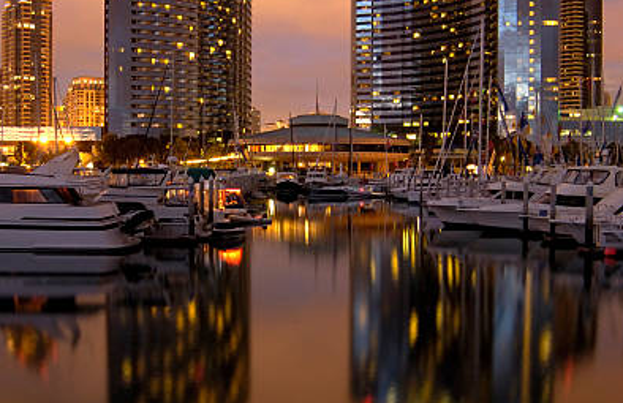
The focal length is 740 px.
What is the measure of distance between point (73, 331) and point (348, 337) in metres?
6.30

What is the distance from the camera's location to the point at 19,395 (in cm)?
1232

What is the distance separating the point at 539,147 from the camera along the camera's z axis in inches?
2854

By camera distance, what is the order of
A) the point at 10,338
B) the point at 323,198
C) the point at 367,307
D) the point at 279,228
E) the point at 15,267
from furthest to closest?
the point at 323,198 > the point at 279,228 > the point at 15,267 > the point at 367,307 > the point at 10,338

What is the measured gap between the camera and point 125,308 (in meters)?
19.0

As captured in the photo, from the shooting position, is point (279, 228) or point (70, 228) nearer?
point (70, 228)

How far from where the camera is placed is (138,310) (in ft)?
61.9

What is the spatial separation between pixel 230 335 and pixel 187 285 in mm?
6268

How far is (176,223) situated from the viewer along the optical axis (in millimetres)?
34501

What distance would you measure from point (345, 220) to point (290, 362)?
1394 inches

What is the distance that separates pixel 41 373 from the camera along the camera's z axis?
13.6 metres

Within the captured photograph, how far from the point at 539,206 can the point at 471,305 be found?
17.0m

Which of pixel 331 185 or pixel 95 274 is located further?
pixel 331 185

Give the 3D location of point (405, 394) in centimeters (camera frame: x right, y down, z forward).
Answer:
(159, 327, 1268)

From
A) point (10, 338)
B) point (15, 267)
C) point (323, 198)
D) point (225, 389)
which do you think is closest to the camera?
point (225, 389)

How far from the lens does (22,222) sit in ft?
87.8

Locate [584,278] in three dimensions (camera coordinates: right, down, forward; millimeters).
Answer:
(8954, 2545, 24787)

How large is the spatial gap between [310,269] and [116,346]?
1308 cm

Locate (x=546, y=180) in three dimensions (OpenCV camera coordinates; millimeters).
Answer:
(13455, -1185, 43074)

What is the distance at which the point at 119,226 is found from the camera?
1100 inches

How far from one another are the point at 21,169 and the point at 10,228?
37.4 feet

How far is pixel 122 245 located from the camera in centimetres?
2785

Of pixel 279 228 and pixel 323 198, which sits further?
pixel 323 198
